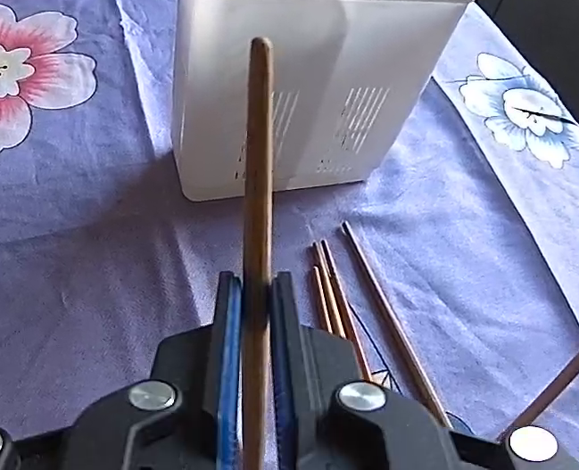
the brown wooden chopstick near (258, 196) depth from viewpoint (mm):
125
the purple flowered tablecloth near (8, 250) camera depth (mm):
286
depth at point (420, 57) (mm):
269
point (46, 183) depth estimate (mm):
315
